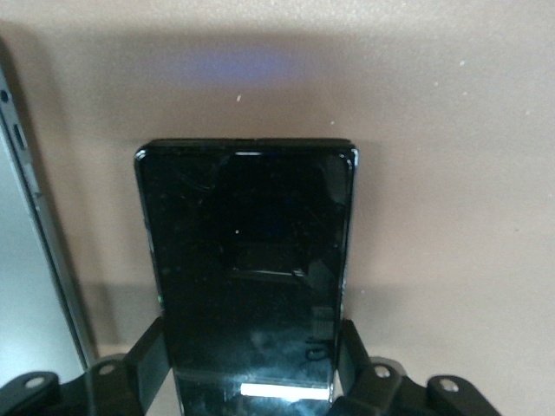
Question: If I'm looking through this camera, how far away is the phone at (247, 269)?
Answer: ~0.122 metres

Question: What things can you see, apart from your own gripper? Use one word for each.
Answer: Phone, device, surface

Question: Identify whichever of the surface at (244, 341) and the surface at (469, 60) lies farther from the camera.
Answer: the surface at (244, 341)

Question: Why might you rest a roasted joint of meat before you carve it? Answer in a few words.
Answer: To keep it juicy

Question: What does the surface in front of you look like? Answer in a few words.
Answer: Plain, light beige surface

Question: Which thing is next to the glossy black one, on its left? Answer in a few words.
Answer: A flat grey device

